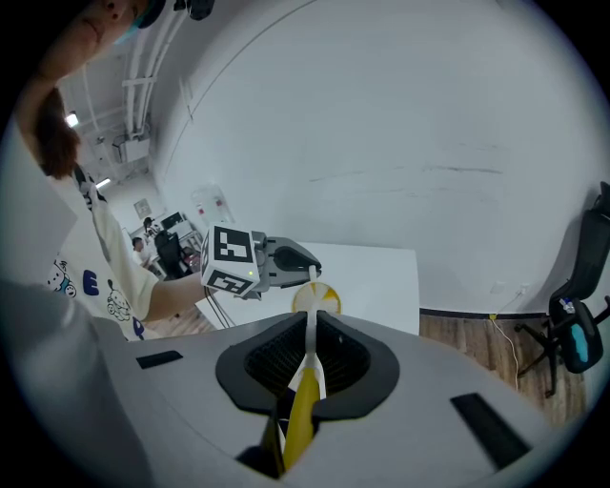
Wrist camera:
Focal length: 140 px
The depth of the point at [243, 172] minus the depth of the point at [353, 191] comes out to 297 mm.
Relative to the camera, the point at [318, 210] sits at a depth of 909 mm.
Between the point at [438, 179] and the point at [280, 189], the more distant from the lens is the point at [280, 189].
